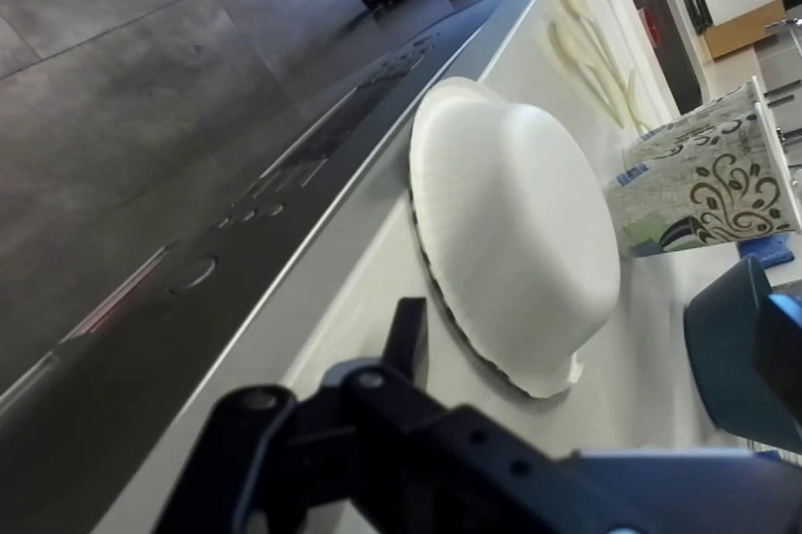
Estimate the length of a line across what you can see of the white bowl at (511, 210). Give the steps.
True size ≈ 15.2 cm
Edge pixels: (468, 79), (565, 389)
Apparent size = √((565 - 468)² + (389 - 79)²) = 325 px
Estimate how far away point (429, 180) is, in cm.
23.4
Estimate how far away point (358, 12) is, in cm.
168.3
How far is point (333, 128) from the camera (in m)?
0.361
